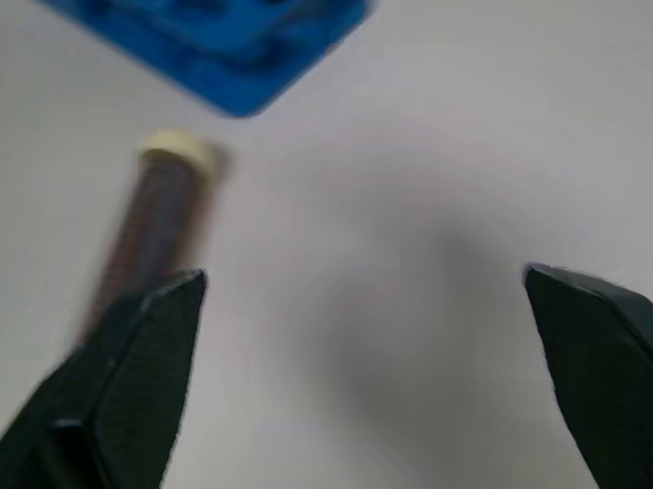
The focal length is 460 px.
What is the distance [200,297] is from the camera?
0.097 m

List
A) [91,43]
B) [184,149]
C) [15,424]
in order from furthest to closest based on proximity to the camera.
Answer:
[91,43] > [184,149] > [15,424]

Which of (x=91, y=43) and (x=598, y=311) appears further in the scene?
(x=91, y=43)

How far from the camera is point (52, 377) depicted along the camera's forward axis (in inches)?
2.37

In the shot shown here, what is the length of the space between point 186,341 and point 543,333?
7.1cm

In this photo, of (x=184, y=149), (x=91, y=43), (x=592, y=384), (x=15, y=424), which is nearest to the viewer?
(x=15, y=424)

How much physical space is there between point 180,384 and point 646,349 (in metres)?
0.074

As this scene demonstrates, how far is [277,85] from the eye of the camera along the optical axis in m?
0.256

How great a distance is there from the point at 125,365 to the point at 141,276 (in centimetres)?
12.7

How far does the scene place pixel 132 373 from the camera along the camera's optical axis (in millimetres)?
64

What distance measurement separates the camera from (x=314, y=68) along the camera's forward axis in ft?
0.883

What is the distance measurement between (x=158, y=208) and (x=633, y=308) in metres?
0.175

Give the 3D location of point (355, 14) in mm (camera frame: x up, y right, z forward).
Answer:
(144, 18, 291)

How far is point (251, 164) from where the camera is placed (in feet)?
0.760

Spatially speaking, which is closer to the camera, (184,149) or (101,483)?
(101,483)

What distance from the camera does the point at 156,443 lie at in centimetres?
7.0

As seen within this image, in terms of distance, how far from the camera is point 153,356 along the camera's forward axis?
7.1 cm

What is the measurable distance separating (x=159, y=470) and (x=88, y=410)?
0.023m

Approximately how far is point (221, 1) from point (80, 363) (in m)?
0.221

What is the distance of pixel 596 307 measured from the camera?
0.074 m

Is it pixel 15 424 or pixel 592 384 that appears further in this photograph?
pixel 592 384

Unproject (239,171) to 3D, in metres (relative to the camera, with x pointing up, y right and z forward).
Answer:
(0.036, -0.043, 0.229)

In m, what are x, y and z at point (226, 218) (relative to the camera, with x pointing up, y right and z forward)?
(0.012, -0.046, 0.214)
